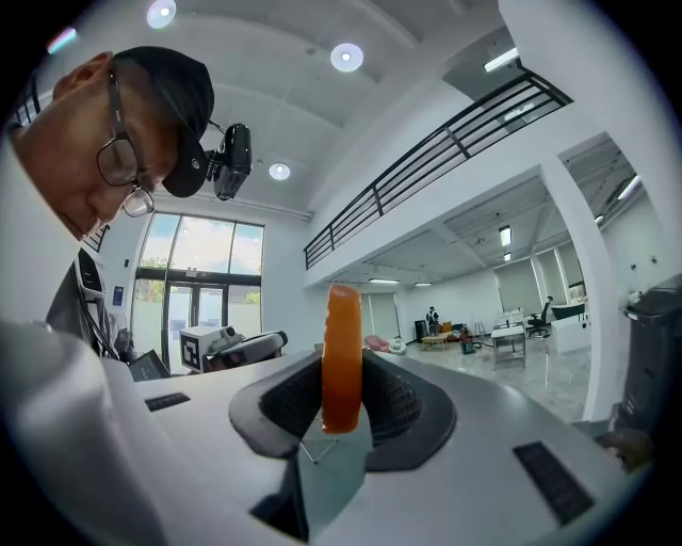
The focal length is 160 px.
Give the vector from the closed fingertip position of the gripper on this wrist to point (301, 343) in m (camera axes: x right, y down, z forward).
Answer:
(-1.148, 1.981, 4.219)

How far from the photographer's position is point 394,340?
237.02 inches

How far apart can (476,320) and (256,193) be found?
9.230 meters

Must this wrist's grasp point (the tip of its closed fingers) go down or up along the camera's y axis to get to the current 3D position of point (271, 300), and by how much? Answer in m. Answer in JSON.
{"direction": "down", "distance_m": 0.702}

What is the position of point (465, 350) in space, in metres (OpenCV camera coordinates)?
(3.772, 2.363, 3.928)

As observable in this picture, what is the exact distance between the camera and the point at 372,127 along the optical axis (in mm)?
2668

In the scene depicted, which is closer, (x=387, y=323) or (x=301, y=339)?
(x=301, y=339)

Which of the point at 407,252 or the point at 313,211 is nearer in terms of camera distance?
the point at 407,252

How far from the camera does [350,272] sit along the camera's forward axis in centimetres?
433.5

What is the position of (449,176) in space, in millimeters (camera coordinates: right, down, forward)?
(1262, -1130, 1516)

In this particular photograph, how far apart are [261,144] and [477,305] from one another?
359.72 inches

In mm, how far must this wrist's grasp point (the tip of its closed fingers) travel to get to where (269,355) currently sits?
179

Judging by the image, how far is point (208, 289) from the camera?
3.509 m

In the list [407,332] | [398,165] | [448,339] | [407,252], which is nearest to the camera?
[398,165]

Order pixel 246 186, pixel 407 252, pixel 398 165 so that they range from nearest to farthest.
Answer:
pixel 398 165 → pixel 407 252 → pixel 246 186

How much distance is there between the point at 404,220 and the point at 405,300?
256.40 inches

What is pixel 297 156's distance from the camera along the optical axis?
3.883 metres

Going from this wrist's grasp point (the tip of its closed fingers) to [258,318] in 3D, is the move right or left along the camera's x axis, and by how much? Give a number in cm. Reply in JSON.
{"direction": "left", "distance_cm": 229.8}

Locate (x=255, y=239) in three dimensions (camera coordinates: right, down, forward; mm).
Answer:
(-2653, -1031, 4568)

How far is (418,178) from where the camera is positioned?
2.043 metres

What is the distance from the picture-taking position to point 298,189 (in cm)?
503.3

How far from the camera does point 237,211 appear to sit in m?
4.215

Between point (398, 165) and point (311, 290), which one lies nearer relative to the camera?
point (398, 165)

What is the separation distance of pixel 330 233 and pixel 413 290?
579.6 cm

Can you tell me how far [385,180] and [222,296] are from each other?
184.17 inches

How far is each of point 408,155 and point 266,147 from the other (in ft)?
11.937

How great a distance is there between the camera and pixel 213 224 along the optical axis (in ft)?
12.754
